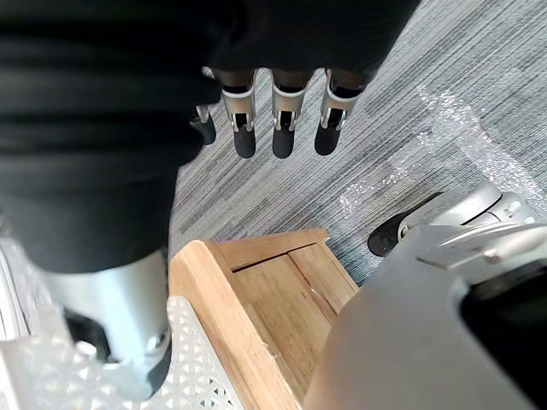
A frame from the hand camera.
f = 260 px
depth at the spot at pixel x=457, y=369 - 72 mm.
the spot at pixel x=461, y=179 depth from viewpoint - 520 mm.
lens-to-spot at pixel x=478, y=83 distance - 494 mm.
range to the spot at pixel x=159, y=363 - 73 mm.
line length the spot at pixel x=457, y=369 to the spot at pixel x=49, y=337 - 199 mm.
